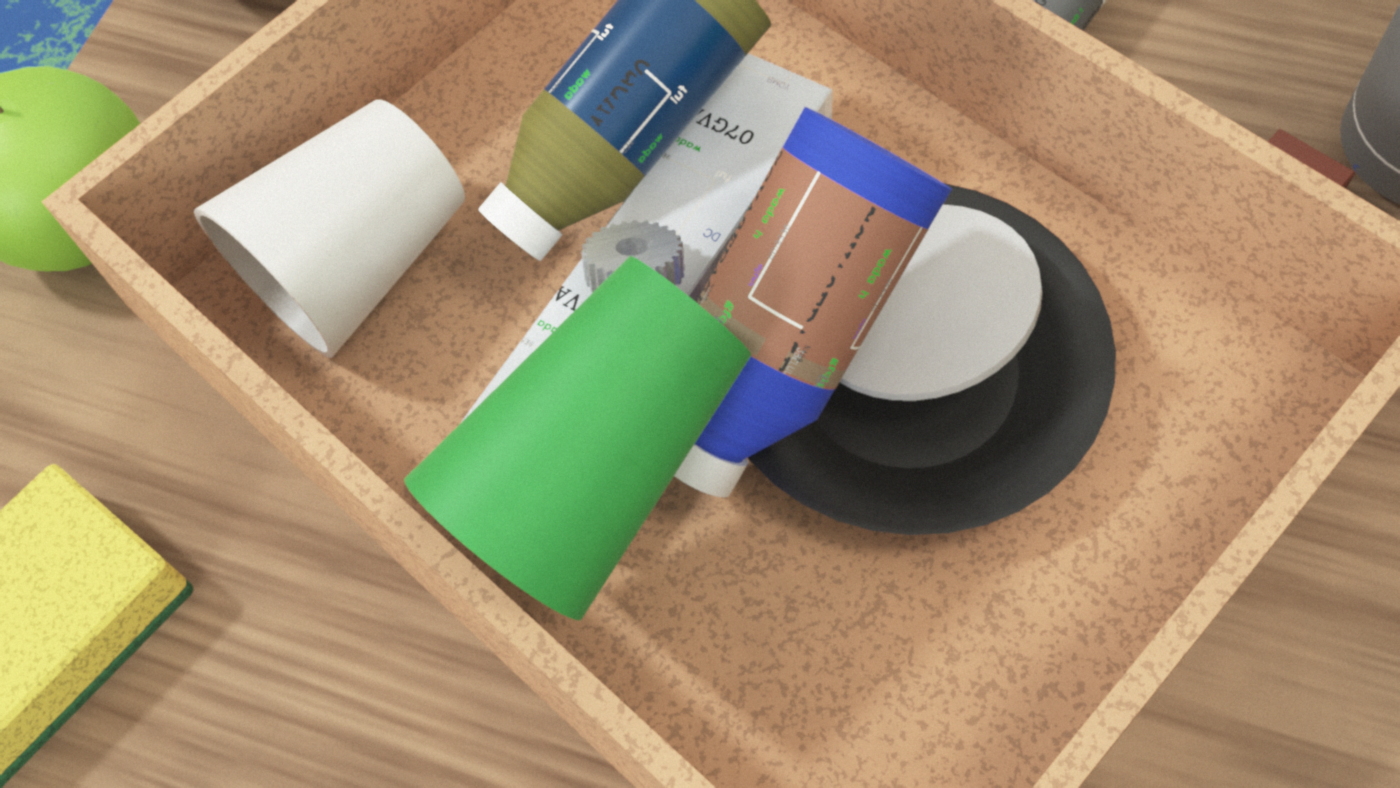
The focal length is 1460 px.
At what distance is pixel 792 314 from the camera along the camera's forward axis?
472 millimetres

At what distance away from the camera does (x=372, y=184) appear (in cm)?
53.5

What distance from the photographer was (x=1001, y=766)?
48.6cm

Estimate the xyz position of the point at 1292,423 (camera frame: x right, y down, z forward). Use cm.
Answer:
(21.7, 1.1, 53.5)

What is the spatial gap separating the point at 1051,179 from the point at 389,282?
266 millimetres

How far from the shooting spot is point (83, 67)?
2.152 feet

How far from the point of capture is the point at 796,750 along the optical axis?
49.3cm

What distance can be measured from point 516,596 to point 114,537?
14.3 cm

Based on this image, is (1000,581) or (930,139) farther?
(930,139)

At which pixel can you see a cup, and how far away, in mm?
(583, 438), 428 mm

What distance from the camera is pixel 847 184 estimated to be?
462mm

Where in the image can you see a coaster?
(951, 311)

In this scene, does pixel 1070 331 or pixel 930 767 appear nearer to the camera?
pixel 930 767

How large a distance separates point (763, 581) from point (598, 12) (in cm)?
27.6

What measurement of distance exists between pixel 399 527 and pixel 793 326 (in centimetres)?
14.1

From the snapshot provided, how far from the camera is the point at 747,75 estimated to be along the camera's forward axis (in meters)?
0.57

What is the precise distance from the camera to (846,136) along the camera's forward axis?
461mm

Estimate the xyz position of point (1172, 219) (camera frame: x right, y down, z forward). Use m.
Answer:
(0.181, -0.067, 0.557)

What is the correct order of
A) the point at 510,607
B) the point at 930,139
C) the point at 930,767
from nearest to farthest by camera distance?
the point at 510,607, the point at 930,767, the point at 930,139
